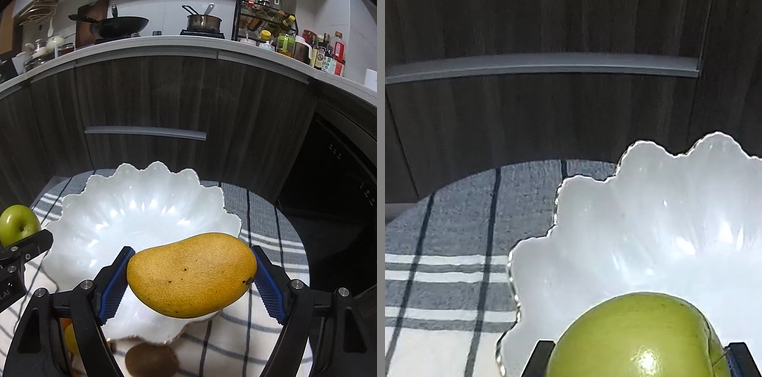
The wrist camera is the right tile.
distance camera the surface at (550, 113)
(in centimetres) Around 77.6 centimetres.
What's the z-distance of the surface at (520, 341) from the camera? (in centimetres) It's roughly 19.8 centimetres from the lens.
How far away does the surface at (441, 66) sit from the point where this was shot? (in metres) Estimated at 0.721 metres.
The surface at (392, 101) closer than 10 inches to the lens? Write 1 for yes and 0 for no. 0
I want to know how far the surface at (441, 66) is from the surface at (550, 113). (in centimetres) Straight line: 22.7 centimetres.
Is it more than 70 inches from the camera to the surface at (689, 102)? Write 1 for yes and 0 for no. 0
